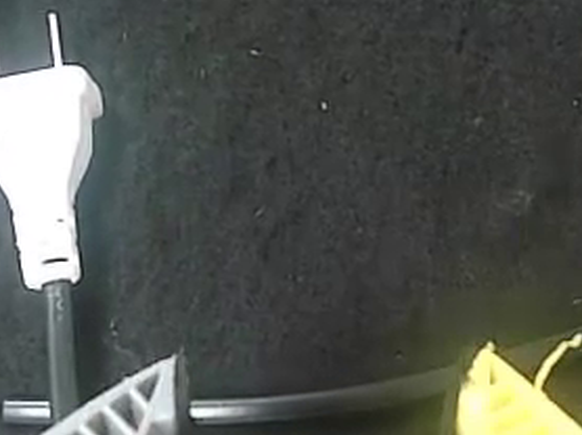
Camera-to-point at column 390, row 249 range?
17.9 centimeters.
Camera-to-point at column 423, row 350 range?
17.1 centimeters.
Camera-to-point at column 128, row 293 range?
17.8 centimeters.
Camera-to-point at column 528, row 103 range?
18.9 centimeters.
